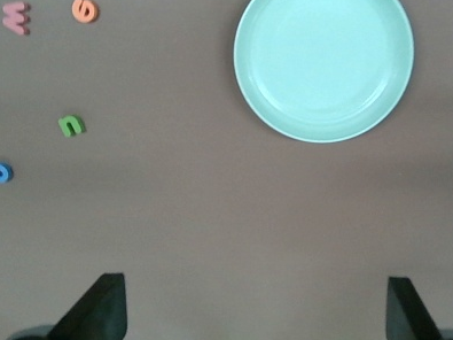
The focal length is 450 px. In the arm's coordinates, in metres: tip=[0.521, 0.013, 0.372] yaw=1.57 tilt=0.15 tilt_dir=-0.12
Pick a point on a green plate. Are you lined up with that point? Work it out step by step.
Green plate: at (323, 53)
Going straight down, the gripper lands at: (282, 92)
Gap right in the image: about 0.048 m
Gap up in the image: about 0.046 m
Image right, in the arm's axes = (cos(yaw), sin(yaw)) = (cos(1.57), sin(1.57)) = (0.001, 1.000)
Image up, in the arm's axes = (-sin(yaw), cos(yaw)) = (-1.000, 0.001)
Move = gap right * image right + gap up * image up = 0.048 * (0.001, 1.000) + 0.046 * (-1.000, 0.001) = (-0.046, 0.048) m
Target = tip + move = (0.521, 0.013) + (-0.046, 0.048) = (0.475, 0.061) m
Distance to move = sqrt((-0.046)^2 + 0.048^2) = 0.066 m
Lined up (within 0.02 m)? 0.066 >= 0.02, so no
